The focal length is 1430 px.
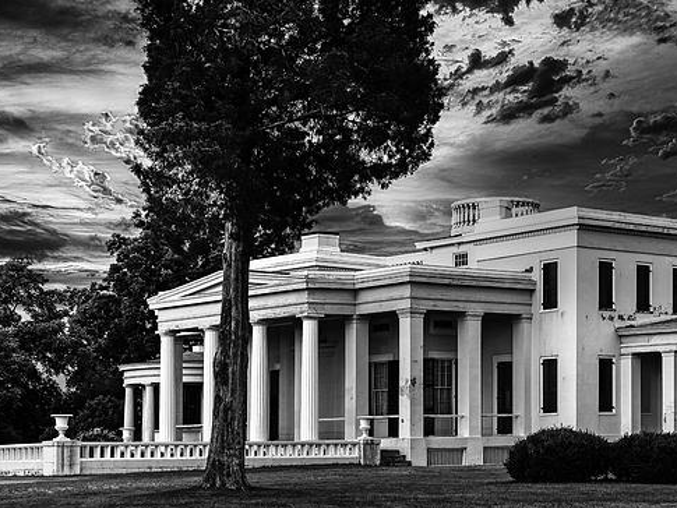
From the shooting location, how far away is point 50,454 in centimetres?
4295

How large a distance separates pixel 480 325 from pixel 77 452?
17.9 meters

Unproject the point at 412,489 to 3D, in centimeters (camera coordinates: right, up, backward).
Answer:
(164, -522, -3163)

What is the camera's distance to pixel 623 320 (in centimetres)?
5550

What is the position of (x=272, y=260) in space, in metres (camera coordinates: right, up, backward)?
(-2.81, -0.27, -61.72)

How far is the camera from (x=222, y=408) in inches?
1251

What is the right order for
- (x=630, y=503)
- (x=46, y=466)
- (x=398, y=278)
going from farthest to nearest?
(x=398, y=278) > (x=46, y=466) > (x=630, y=503)

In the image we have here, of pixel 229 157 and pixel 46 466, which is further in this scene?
pixel 46 466

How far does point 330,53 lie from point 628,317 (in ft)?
94.4

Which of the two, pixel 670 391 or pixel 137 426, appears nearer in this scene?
pixel 670 391

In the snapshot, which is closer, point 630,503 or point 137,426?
point 630,503

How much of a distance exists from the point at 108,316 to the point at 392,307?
95.6 feet

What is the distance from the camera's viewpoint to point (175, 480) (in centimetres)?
3671

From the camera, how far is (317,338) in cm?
5348

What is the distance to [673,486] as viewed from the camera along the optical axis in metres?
31.9

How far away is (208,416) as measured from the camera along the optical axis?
56.2 metres

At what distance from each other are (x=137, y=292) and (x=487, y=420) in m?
27.5

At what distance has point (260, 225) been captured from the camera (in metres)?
32.1

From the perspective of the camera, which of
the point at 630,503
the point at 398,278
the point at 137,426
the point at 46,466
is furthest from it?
the point at 137,426

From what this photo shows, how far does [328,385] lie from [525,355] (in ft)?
25.7

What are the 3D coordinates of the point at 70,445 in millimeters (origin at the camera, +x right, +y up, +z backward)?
(-7996, -5735, -43031)

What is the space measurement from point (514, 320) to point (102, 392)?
27.9 m

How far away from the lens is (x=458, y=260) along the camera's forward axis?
60.4m
